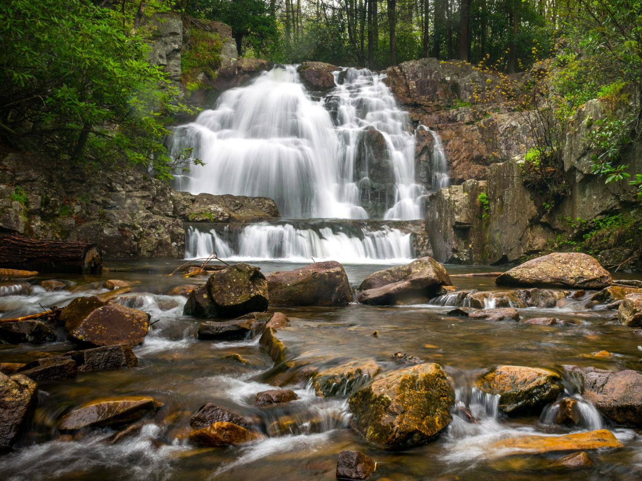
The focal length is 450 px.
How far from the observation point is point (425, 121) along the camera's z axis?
22.3 metres

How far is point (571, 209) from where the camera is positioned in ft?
38.0

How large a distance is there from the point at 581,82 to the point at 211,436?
14.9m

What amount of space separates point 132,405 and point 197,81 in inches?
901

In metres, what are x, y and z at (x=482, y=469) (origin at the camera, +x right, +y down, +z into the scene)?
(0.99, 1.40, 2.69)

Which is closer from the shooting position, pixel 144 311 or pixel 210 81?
pixel 144 311

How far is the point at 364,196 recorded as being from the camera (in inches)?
751

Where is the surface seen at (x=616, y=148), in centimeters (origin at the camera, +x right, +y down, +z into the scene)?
(662, -206, 960)

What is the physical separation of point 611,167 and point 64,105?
1278 centimetres

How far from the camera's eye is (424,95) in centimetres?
2359

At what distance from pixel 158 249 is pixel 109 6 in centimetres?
882

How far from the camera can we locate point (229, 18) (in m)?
26.9

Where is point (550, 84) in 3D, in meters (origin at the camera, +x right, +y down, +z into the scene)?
(8.57, -5.83, 16.16)

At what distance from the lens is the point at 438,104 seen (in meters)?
23.3

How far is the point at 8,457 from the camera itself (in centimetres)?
302

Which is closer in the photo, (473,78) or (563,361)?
(563,361)

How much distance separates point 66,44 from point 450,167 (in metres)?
15.0

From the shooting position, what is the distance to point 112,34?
427 inches

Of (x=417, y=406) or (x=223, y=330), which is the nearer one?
(x=417, y=406)

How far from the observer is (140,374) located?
171 inches

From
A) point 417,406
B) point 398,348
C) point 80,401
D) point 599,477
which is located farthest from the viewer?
point 398,348

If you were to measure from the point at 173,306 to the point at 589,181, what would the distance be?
1025cm

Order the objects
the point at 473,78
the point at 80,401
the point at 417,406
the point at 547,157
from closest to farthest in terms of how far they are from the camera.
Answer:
the point at 417,406 → the point at 80,401 → the point at 547,157 → the point at 473,78
